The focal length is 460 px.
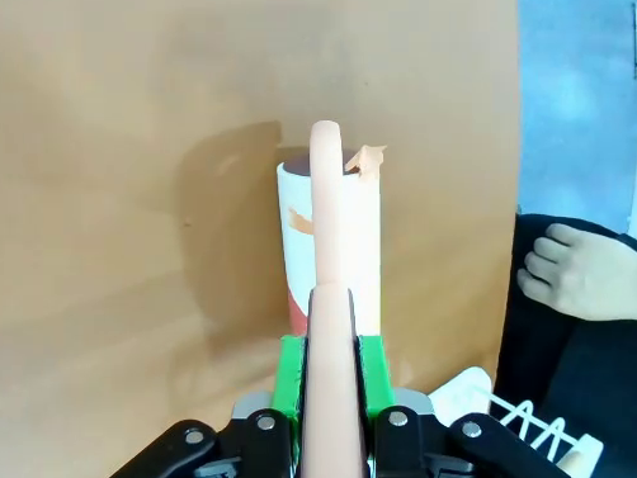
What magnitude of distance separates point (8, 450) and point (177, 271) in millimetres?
128

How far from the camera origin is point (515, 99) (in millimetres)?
302

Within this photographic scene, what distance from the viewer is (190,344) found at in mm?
216

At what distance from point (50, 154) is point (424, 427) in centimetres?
16.1

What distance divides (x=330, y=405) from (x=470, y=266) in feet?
0.781

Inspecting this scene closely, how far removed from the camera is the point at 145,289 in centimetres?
19.5

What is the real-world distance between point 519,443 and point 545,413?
40.4 cm

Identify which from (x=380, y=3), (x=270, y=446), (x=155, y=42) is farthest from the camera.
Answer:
(x=380, y=3)

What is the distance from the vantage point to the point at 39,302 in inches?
6.62

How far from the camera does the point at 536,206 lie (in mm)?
1814

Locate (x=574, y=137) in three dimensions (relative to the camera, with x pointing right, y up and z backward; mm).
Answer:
(1154, 461, -1831)

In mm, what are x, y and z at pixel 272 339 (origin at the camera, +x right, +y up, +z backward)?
(-25, -54, -244)

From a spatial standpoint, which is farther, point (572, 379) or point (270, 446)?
point (572, 379)

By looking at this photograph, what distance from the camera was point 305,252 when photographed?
0.187 m

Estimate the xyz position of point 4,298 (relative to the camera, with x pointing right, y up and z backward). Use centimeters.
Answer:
(-13.0, -2.4, -15.9)

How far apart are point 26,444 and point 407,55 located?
28.5cm

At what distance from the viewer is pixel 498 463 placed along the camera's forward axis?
0.088 metres

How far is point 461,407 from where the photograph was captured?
36.6cm

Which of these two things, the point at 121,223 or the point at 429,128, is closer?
the point at 121,223

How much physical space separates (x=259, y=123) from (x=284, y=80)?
0.024 meters

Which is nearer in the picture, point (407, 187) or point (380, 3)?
point (380, 3)

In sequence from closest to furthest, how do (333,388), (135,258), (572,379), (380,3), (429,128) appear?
(333,388), (135,258), (380,3), (429,128), (572,379)

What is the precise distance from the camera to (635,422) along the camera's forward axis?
356 mm
